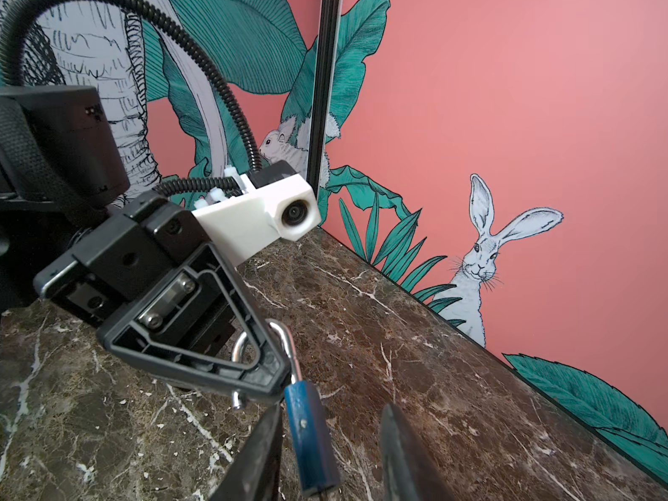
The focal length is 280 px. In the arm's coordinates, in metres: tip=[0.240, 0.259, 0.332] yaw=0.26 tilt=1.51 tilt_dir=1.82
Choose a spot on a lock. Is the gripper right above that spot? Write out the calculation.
Lock: pixel (308, 430)
Spot straight below the gripper: (318, 450)
Offset right in the image ≈ -0.004 m
Offset up in the image ≈ 0.006 m
Image right, in the arm's axes = (cos(yaw), sin(yaw)) = (cos(0.26), sin(0.26)) = (0.966, 0.257)
Image up, in the arm's axes = (-sin(yaw), cos(yaw)) = (-0.257, 0.966)
Move = offset right × image right + offset up × image up = -0.004 × (0.966, 0.257) + 0.006 × (-0.257, 0.966) = (-0.005, 0.005) m
Target = tip + move = (0.240, 0.259) + (-0.005, 0.005) = (0.235, 0.264) m
Length of the move = √((-0.005)² + 0.005²) = 0.007 m
Lined up (within 0.02 m)? 0.007 < 0.02, so yes
